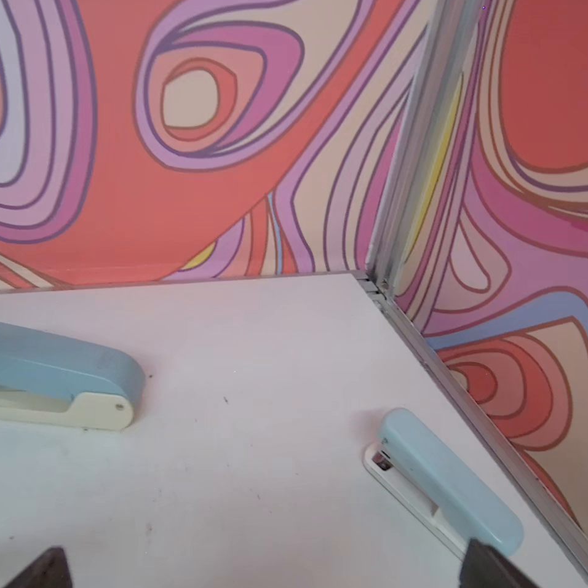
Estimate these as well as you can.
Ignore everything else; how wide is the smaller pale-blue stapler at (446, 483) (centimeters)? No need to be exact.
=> The smaller pale-blue stapler at (446, 483) measures 5 cm across.
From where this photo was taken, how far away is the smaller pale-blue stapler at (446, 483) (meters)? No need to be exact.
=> Seen from the camera, the smaller pale-blue stapler at (446, 483) lies at a depth of 0.27 m.
